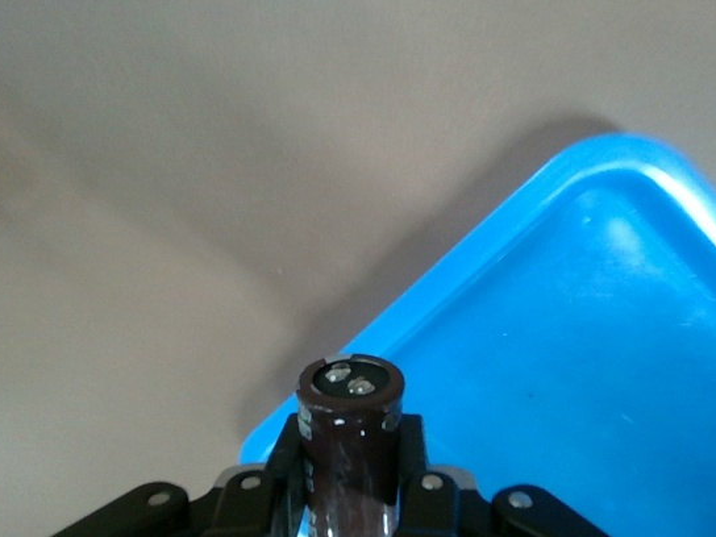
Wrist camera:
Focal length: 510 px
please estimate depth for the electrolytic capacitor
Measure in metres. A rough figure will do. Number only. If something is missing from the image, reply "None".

0.12

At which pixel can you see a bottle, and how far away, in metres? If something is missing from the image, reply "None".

None

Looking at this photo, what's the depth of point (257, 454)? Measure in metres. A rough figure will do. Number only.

0.26

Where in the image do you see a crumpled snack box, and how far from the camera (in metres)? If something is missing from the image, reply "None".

None

